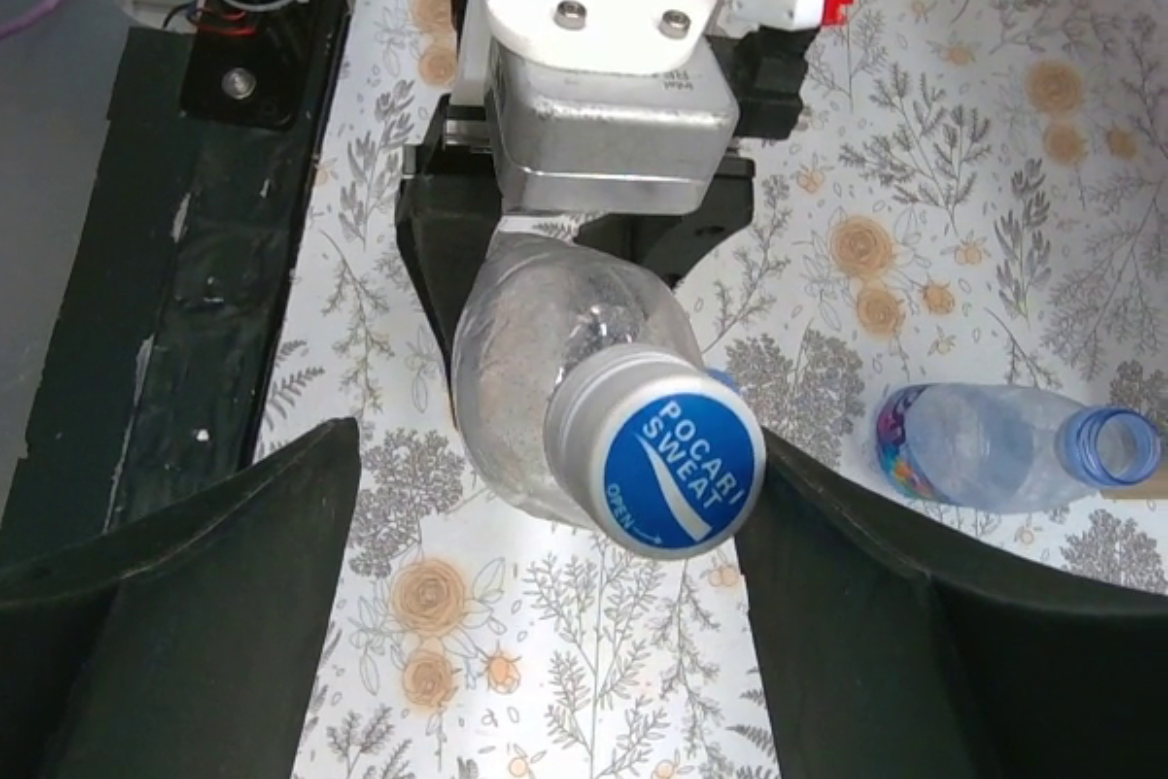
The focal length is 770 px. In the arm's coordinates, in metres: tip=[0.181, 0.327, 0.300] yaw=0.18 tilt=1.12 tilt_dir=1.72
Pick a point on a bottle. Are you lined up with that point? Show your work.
Bottle: pixel (595, 422)
Spot straight below the gripper: (539, 436)
Gap right in the picture: about 0.007 m
Gap up in the picture: about -0.002 m
Picture right, in the arm's axes = (cos(yaw), sin(yaw)) = (cos(0.18), sin(0.18)) = (0.984, 0.179)
Picture up, in the arm's axes = (-sin(yaw), cos(yaw)) = (-0.179, 0.984)
Move = gap right * picture right + gap up * picture up = 0.007 * (0.984, 0.179) + (-0.002) * (-0.179, 0.984) = (0.007, -0.001) m
Target = tip + move = (0.181, 0.327) + (0.007, -0.001) = (0.188, 0.326) m
Length of the move = sqrt(0.007^2 + (-0.001)^2) = 0.007 m
Lined up (within 0.02 m)? 0.007 < 0.02, so yes
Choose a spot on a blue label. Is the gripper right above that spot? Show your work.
Blue label: pixel (683, 457)
Spot straight below the gripper: (539, 436)
Gap right in the picture: about 0.020 m
Gap up in the picture: about -0.008 m
Picture right, in the arm's axes = (cos(yaw), sin(yaw)) = (cos(0.18), sin(0.18)) = (0.984, 0.179)
Picture up, in the arm's axes = (-sin(yaw), cos(yaw)) = (-0.179, 0.984)
Move = gap right * picture right + gap up * picture up = 0.020 * (0.984, 0.179) + (-0.008) * (-0.179, 0.984) = (0.021, -0.004) m
Target = tip + move = (0.181, 0.327) + (0.021, -0.004) = (0.202, 0.323) m
Length of the move = sqrt(0.021^2 + (-0.004)^2) = 0.021 m
Lined up (within 0.02 m)? 0.021 >= 0.02, so no
